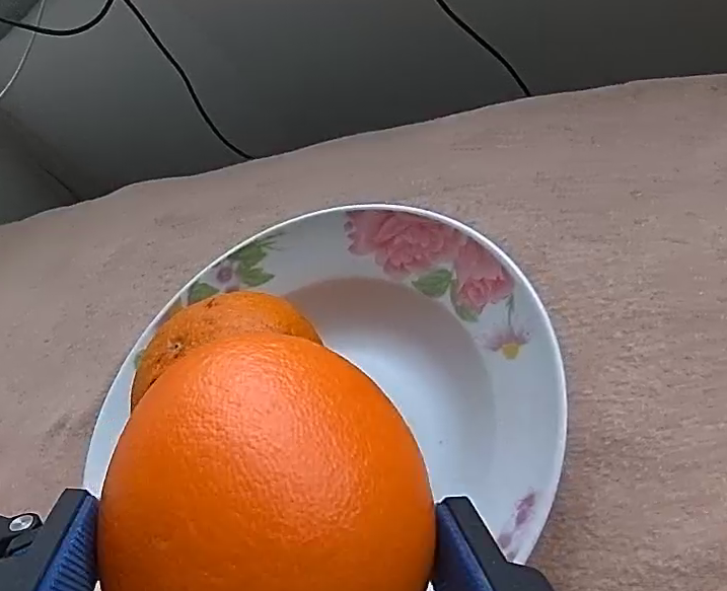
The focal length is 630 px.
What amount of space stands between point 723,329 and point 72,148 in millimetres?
598

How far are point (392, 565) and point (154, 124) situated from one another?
19.91 inches

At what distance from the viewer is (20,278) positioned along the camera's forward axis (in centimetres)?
39.6

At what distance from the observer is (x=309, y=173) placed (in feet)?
1.029

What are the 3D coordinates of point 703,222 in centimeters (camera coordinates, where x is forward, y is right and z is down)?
(20.3, 12.5, -2.8)

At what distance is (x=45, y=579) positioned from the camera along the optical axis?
79mm

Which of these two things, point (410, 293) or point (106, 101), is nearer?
point (410, 293)

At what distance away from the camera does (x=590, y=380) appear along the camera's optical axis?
7.52 inches

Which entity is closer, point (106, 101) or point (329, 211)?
point (329, 211)

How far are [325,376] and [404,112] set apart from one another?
1.254 ft

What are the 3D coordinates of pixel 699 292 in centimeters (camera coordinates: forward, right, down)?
(19.0, 11.4, -0.3)

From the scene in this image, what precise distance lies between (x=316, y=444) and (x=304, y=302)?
14.8 centimetres

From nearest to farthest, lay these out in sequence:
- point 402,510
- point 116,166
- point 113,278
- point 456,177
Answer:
point 402,510, point 456,177, point 113,278, point 116,166

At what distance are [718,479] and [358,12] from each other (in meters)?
0.352

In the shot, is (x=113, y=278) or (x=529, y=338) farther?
(x=113, y=278)

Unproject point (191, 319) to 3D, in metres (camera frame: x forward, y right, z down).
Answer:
(0.195, -0.055, 0.008)

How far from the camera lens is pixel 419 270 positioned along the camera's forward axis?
0.715 ft

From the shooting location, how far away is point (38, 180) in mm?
619

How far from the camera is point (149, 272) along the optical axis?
0.325 metres

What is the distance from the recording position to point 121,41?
44.2 cm

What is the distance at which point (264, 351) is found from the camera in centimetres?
11.1

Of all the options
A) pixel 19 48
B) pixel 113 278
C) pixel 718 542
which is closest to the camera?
pixel 718 542

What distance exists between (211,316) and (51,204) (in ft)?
1.783
